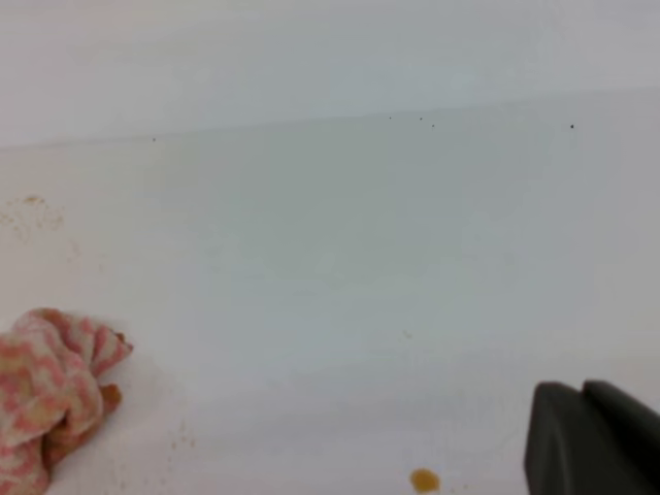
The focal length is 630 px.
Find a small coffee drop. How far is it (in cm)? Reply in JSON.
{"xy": [423, 480], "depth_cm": 29.7}
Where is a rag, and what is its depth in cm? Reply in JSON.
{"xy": [52, 403], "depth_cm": 28.4}
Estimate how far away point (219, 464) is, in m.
0.302
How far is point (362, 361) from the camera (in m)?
0.355
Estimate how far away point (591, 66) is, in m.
0.596
